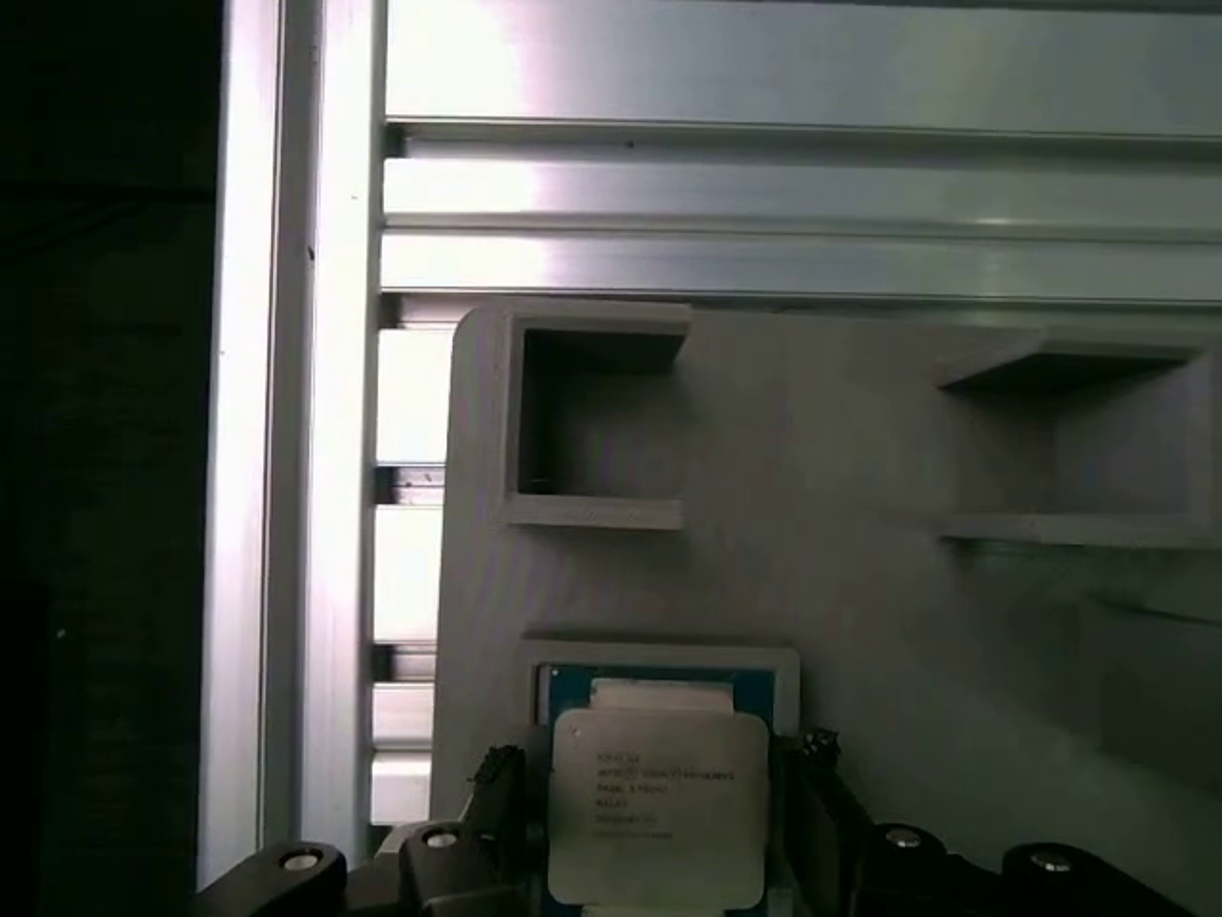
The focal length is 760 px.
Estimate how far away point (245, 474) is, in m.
0.169
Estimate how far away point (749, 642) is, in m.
0.165
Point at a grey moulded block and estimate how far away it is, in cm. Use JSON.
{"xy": [1110, 419], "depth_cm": 15.0}
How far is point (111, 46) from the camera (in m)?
1.007
